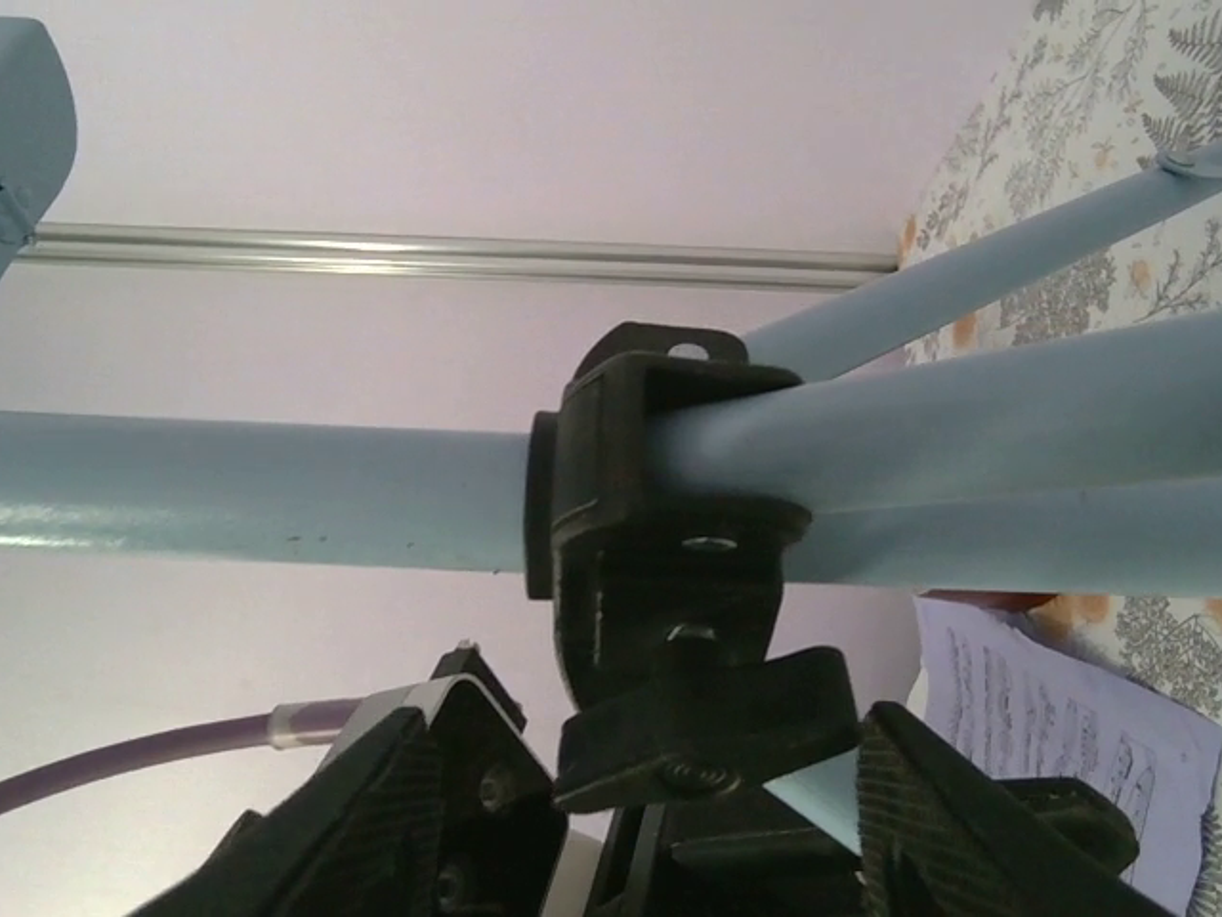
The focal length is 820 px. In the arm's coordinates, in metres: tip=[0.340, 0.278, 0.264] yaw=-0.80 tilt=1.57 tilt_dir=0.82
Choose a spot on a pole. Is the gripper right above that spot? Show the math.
Pole: pixel (823, 342)
Spot straight below the gripper: (655, 757)
Offset right in the image ≈ 0.025 m
Offset up in the image ≈ 0.076 m
Image right, in the arm's axes = (cos(yaw), sin(yaw)) = (cos(-0.80), sin(-0.80)) = (0.697, -0.717)
Image up, in the arm's axes = (-sin(yaw), cos(yaw)) = (0.717, 0.697)
Move = offset right × image right + offset up × image up = 0.025 × (0.697, -0.717) + 0.076 × (0.717, 0.697) = (0.072, 0.035) m
Goal = tip + move = (0.340, 0.278) + (0.072, 0.035) = (0.412, 0.313) m
Distance to move = √(0.072² + 0.035²) = 0.080 m
Lined up (within 0.02 m)? 0.080 ≥ 0.02, so no
